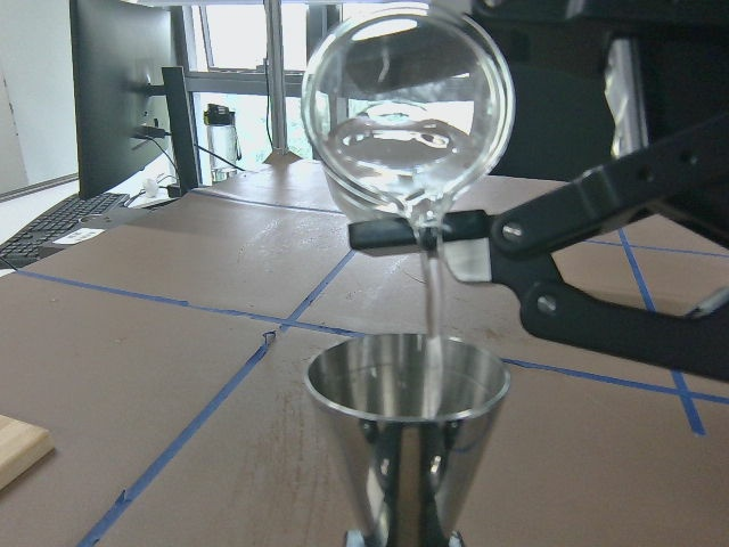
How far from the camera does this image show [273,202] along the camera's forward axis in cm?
101.2

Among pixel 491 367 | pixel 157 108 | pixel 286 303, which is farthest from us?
pixel 157 108

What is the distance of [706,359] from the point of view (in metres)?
0.117

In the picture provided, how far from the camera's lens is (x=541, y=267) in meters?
0.133

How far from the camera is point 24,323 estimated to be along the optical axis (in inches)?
22.88

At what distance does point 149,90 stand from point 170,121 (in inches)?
2.99

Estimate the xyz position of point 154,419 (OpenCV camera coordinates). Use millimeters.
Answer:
(-175, 119, 441)

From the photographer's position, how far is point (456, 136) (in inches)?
5.42

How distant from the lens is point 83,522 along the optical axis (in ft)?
1.136

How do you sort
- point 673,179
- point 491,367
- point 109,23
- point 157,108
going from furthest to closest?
point 157,108
point 109,23
point 491,367
point 673,179

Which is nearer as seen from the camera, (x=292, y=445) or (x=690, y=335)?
(x=690, y=335)

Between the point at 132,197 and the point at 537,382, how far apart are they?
44.98 inches

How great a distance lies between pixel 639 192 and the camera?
0.118 meters

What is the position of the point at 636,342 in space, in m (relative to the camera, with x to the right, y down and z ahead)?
(0.063, 0.015, 0.122)

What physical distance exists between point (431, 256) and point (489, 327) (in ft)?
1.527

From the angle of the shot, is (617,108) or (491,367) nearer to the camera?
(617,108)

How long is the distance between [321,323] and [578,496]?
0.314 meters

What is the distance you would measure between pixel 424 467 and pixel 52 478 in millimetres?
346

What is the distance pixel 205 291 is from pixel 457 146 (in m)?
0.571

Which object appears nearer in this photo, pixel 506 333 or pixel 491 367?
pixel 491 367

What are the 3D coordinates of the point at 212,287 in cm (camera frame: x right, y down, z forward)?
(-19.3, 1.4, 67.1)

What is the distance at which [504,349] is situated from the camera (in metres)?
0.550

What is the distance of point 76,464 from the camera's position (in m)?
0.393
